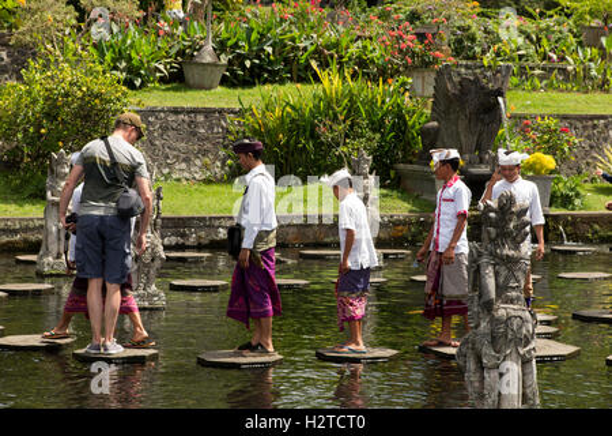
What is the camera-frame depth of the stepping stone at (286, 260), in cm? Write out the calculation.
Edges: (275, 256), (296, 263)
True size parallel to the image plane ≈ 30.3 cm
Size in the image = √((296 - 275)² + (263 - 256)²) = 22 px
Focal length ≈ 1250 px
Distance from the camera = focal length × true size / size in the image = 1250 × 30.3 / 22 = 1721.6 cm
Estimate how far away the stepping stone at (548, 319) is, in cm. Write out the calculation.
Edges: (536, 317), (557, 318)
True size parallel to the image plane ≈ 21.6 cm
Size in the image = √((557 - 536)² + (318 - 317)²) = 21 px
Distance from the camera = focal length × true size / size in the image = 1250 × 21.6 / 21 = 1285.7 cm
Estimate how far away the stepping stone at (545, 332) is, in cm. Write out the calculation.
Edges: (535, 331), (558, 332)
True size parallel to the image plane ≈ 21.6 cm
Size in the image = √((558 - 535)² + (332 - 331)²) = 23 px
Distance from the camera = focal length × true size / size in the image = 1250 × 21.6 / 23 = 1173.9 cm
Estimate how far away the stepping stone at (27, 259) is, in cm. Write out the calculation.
Edges: (14, 259), (37, 259)
True size parallel to the image plane ≈ 30.7 cm
Size in the image = 37 - 14 = 23 px
Distance from the camera = focal length × true size / size in the image = 1250 × 30.7 / 23 = 1668.5 cm
